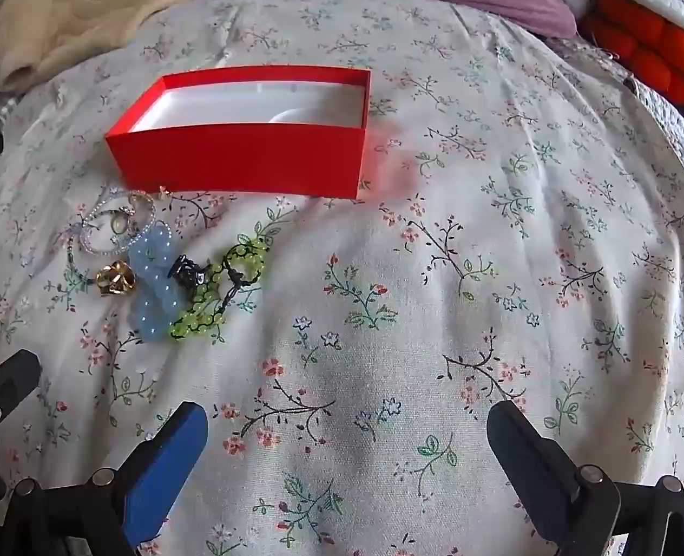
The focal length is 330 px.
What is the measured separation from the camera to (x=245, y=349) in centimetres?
17.0

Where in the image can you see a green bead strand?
[215, 295]

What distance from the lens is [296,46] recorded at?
337 mm

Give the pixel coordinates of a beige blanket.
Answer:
(73,2)

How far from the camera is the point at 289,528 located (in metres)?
0.124

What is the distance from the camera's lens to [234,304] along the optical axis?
184mm

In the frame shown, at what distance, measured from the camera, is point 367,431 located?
0.485 feet

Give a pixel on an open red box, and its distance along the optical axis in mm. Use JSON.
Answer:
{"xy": [248, 160], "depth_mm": 199}

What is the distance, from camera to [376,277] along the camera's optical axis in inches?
7.59

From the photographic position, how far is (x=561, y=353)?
0.557ft

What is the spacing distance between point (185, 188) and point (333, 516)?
23.1cm

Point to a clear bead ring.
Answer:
(113, 225)

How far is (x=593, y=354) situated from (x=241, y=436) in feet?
0.718

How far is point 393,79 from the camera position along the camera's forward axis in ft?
0.999

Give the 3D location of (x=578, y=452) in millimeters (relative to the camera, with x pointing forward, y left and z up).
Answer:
(137, -138, -98)

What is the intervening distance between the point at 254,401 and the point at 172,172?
16.6cm

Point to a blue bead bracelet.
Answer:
[151, 284]

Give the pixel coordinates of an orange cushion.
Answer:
(653, 57)

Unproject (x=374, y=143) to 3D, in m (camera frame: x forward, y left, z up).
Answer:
(0.254, -0.025, 0.109)

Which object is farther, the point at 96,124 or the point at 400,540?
the point at 96,124

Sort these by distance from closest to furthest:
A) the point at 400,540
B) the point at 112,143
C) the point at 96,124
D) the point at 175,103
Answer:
the point at 400,540 → the point at 112,143 → the point at 175,103 → the point at 96,124

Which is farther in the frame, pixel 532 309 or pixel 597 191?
pixel 597 191

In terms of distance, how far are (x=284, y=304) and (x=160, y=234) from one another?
0.107m
